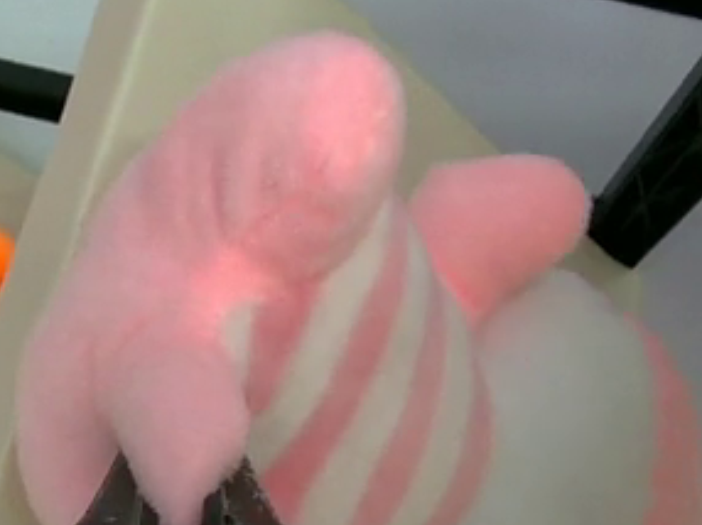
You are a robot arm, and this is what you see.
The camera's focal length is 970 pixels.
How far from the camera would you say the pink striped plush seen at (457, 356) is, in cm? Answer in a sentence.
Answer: The pink striped plush seen at (457, 356) is at a depth of 19.3 cm.
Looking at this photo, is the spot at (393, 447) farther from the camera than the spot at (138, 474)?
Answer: Yes
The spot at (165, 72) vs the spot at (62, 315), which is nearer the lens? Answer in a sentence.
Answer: For the spot at (165, 72) versus the spot at (62, 315), closer to the camera is the spot at (62, 315).
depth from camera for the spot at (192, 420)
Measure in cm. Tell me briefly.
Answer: The spot at (192, 420) is at a depth of 12.9 cm.
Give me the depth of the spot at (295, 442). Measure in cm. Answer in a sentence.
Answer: The camera is separated from the spot at (295, 442) by 16.4 cm.
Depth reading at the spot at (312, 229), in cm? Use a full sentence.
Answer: The distance between the camera and the spot at (312, 229) comes out to 15.3 cm.
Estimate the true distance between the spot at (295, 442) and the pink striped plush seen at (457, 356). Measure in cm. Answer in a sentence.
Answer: As the crow flies, the spot at (295, 442) to the pink striped plush seen at (457, 356) is 4.3 cm.
